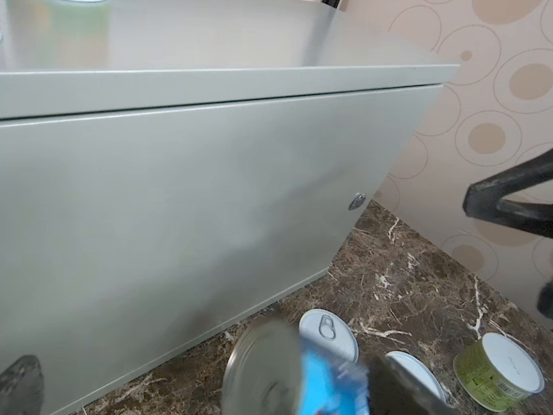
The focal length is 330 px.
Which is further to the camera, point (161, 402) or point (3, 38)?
point (161, 402)

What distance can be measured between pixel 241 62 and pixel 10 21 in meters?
0.128

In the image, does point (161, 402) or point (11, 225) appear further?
point (161, 402)

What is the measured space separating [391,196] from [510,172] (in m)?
0.746

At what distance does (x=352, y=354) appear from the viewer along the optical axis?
442mm

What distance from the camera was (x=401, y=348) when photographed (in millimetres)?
564

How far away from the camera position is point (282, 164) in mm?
293

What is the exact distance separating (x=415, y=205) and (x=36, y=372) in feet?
2.917

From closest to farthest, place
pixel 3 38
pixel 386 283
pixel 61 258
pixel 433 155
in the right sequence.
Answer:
1. pixel 3 38
2. pixel 61 258
3. pixel 386 283
4. pixel 433 155

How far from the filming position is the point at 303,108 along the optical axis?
0.262m

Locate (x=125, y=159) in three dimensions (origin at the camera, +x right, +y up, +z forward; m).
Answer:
(-0.087, 0.026, 0.175)

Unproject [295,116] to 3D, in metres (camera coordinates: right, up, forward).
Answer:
(0.012, 0.066, 0.261)

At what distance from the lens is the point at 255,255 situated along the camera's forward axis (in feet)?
1.227

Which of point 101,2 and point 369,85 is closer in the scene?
point 101,2

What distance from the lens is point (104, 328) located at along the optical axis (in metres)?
0.268

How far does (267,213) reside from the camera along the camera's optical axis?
33.1cm

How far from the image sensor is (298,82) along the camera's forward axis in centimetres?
23.6

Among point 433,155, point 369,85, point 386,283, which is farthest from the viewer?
point 433,155

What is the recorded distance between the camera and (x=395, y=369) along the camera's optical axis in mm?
95

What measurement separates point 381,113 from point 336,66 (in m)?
0.117

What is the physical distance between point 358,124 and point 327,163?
4.4cm

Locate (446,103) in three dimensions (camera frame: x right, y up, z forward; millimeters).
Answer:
(347, 210, 780)

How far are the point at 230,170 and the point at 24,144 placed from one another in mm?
142
